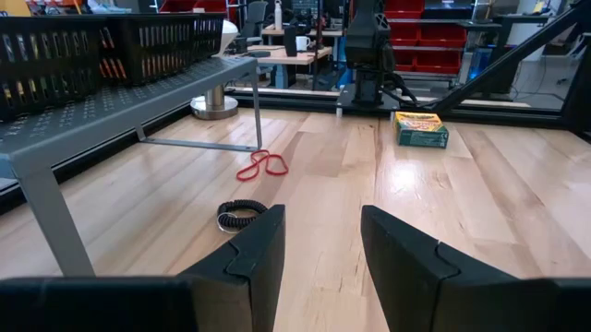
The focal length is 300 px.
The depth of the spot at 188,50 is three hundred nine millimetres.
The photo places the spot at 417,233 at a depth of seventy-nine millimetres.
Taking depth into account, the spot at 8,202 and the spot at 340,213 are three hundred sixty-five millimetres apart.
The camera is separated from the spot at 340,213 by three hundred twenty millimetres.
